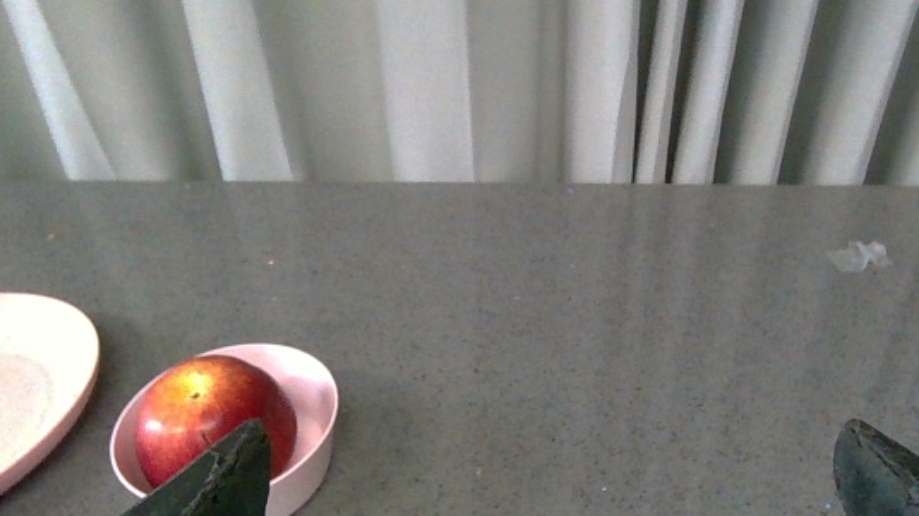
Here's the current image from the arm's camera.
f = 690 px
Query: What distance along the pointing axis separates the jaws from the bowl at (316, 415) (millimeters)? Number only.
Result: 234
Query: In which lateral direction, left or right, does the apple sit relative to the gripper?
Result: left
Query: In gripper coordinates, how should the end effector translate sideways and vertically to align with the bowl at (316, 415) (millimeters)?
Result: 115 left / 198 down
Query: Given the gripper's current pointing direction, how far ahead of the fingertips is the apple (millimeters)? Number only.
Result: 179
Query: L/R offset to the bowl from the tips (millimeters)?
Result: 115 left
